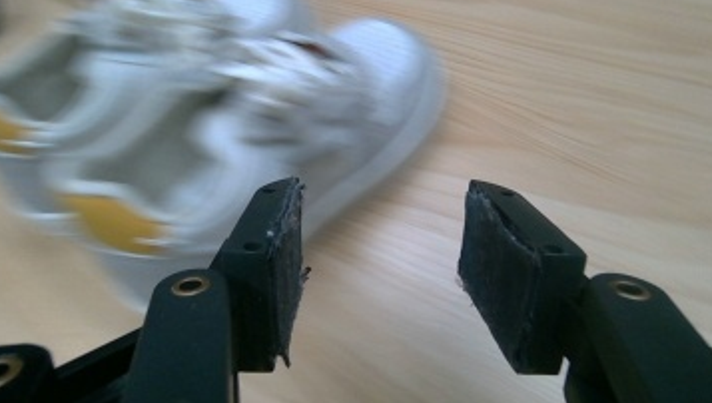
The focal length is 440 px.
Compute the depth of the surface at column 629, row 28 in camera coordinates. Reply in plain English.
The camera sees the surface at column 629, row 28 at a depth of 22.6cm.

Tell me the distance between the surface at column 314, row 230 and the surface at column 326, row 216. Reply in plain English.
Going straight from the surface at column 314, row 230 to the surface at column 326, row 216 covers 0.8cm.

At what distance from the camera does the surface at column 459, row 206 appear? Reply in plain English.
The surface at column 459, row 206 is at a depth of 17.8cm.

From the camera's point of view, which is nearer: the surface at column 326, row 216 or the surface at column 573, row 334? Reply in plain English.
Between the surface at column 326, row 216 and the surface at column 573, row 334, the one more in the foreground is the surface at column 573, row 334.

